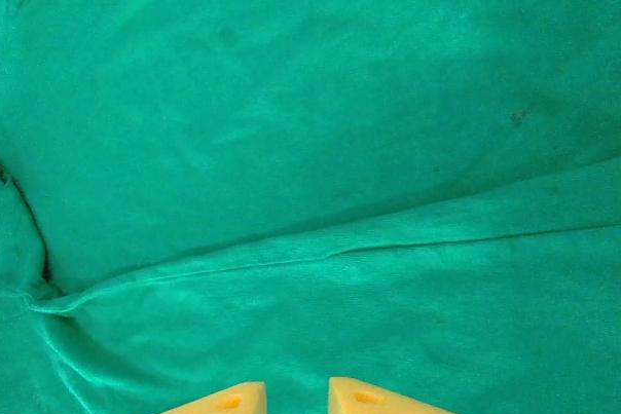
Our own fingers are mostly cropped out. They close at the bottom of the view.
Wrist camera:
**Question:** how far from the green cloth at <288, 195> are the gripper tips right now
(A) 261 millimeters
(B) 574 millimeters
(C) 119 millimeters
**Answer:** (C)

